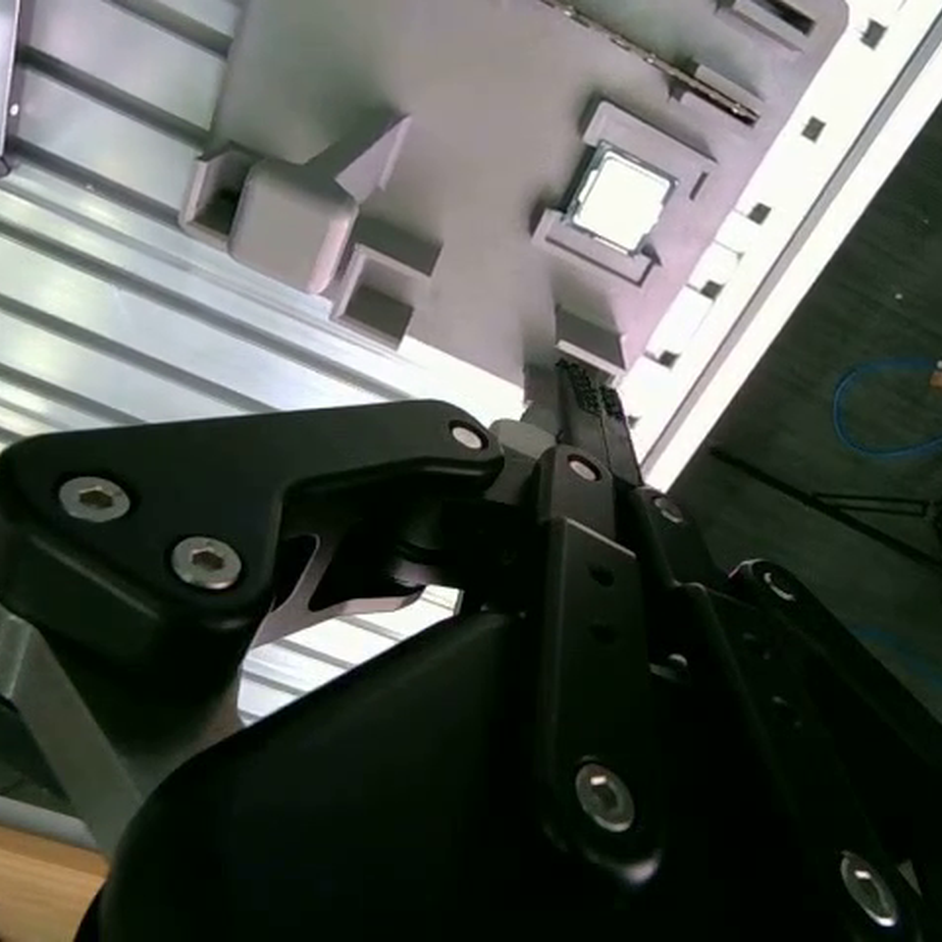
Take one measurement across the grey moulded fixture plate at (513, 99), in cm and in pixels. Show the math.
Real size ≈ 23.0 cm
Edge pixels: (191, 192), (740, 192)
Size in the image = 740 - 191 = 549 px
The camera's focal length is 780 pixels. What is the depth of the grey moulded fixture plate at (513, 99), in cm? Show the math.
Distance = focal length * real size / size in the image = 780 * 23.0 / 549 = 32.7 cm
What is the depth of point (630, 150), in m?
0.321
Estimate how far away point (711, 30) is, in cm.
30.5
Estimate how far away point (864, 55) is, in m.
0.315
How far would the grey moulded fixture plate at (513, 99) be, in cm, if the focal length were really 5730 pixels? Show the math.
Distance = focal length * real size / size in the image = 5730 * 23.0 / 549 = 240.1 cm
